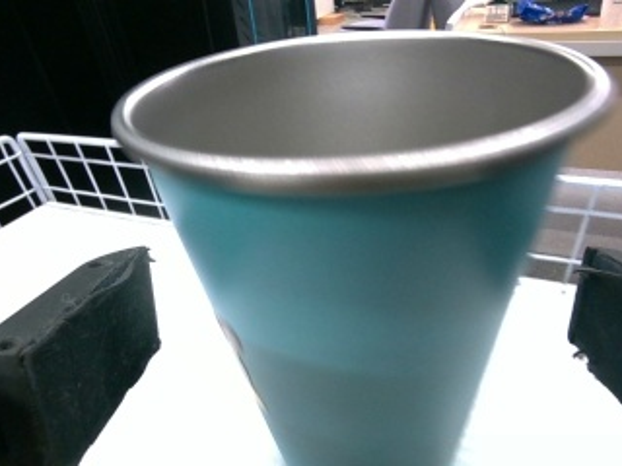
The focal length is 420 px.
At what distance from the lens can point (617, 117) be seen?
124.0 cm

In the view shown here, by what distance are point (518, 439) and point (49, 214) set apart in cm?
31.0

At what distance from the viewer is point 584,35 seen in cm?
116.2

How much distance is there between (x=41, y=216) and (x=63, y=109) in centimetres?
114.2

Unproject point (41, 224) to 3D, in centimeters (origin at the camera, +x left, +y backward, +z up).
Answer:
(18.0, -28.8, 0.6)

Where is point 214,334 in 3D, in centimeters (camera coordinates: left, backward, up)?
(4.2, -18.5, -4.4)

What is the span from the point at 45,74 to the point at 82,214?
1139 mm

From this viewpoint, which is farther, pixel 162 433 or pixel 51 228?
pixel 51 228

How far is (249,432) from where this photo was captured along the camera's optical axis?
14.5cm

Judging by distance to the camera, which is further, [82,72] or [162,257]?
[82,72]

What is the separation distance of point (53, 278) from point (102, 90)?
52.02 inches

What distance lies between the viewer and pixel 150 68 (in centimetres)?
135.7

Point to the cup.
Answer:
(362,292)

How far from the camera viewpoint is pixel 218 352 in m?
0.18

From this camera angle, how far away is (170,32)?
1.27 m

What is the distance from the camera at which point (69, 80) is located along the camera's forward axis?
1.25 metres

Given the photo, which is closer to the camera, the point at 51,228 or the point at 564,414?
the point at 564,414

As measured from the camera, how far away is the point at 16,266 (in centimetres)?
24.8
